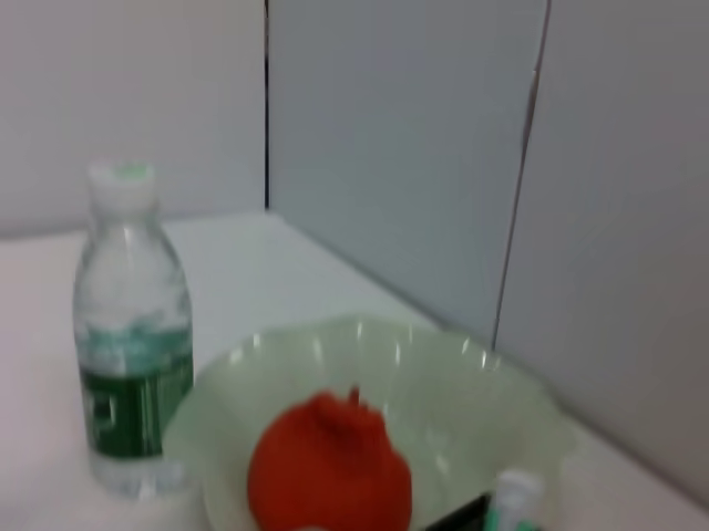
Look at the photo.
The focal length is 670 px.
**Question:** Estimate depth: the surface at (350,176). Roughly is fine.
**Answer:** 678mm or so.

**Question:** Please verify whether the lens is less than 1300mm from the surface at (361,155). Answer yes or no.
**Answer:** Yes

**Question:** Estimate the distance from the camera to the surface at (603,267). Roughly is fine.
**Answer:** 447mm.

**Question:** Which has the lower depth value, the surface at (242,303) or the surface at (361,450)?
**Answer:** The surface at (361,450) sits closer.

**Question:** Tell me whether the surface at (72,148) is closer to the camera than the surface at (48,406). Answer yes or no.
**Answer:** No

